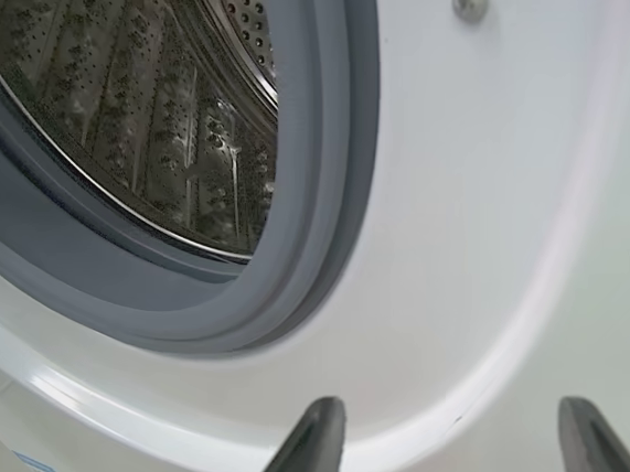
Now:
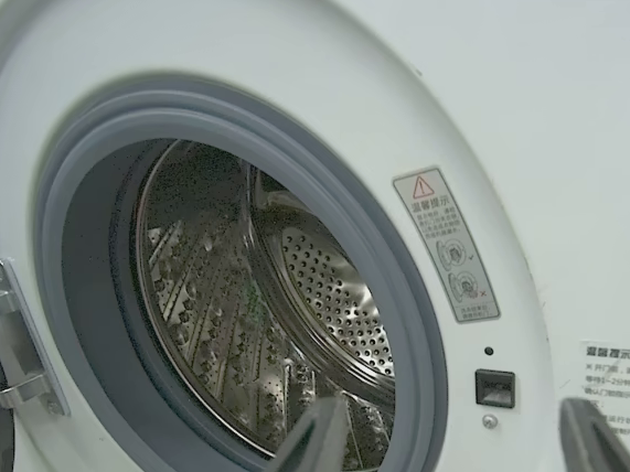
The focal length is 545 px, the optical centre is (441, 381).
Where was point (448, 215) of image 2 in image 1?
out of view
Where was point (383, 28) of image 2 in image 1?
out of view
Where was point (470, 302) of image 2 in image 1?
out of view
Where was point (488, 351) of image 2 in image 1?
out of view
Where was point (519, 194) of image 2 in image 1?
out of view
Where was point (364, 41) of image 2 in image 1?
out of view
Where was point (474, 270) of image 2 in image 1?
out of view
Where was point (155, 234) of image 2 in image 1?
out of view
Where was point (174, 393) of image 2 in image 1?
[26, 150]
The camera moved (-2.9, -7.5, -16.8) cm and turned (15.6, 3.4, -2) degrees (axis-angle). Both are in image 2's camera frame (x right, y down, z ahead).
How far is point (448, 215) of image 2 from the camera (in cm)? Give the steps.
Same point in image 1: out of view, so can't triangulate
Depth by eye ≈ 27.5 cm
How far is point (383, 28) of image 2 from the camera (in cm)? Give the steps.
Same point in image 1: out of view, so can't triangulate
Depth by eye ≈ 23.0 cm
